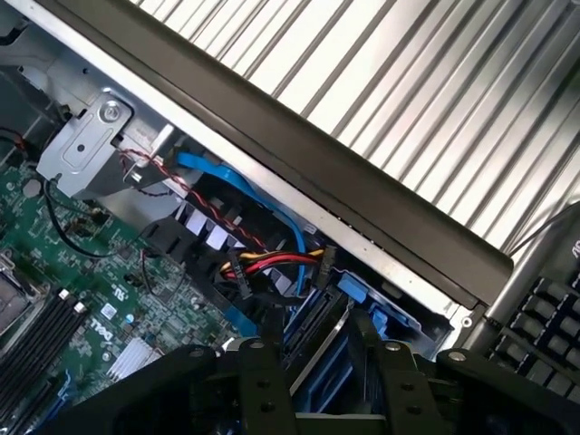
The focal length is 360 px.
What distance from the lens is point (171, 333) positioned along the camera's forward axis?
34.1 cm

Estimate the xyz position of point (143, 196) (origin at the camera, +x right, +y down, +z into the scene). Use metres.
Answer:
(-0.152, -0.026, 0.370)

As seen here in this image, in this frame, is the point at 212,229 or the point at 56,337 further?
the point at 56,337

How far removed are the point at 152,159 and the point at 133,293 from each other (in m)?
0.189

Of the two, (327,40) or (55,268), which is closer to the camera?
(55,268)

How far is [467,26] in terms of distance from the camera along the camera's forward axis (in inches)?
15.37

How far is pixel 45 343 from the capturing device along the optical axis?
34.5 cm

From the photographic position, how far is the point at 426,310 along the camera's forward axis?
0.189 metres

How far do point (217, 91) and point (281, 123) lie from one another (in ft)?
0.141

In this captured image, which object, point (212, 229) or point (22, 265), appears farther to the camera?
point (22, 265)

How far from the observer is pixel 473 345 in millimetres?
336

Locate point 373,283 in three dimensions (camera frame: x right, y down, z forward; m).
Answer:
(0.047, 0.034, 0.199)

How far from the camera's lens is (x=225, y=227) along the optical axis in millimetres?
265

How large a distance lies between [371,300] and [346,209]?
2.67 inches

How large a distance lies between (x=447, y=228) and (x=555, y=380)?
8.77 inches

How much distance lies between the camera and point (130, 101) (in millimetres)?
288

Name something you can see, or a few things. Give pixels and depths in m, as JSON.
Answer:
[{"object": "disk", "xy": [328, 337], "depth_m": 0.202}, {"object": "keyboard", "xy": [544, 326], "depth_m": 0.306}]

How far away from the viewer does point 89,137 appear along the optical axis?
0.285m
